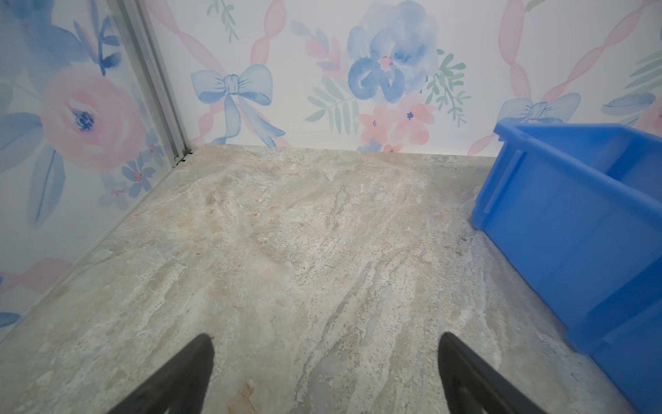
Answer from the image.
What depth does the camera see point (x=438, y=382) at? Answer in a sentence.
That's 17.1 centimeters.
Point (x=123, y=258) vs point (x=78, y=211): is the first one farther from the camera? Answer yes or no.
No
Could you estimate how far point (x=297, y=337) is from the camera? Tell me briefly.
19.2 centimeters from the camera.
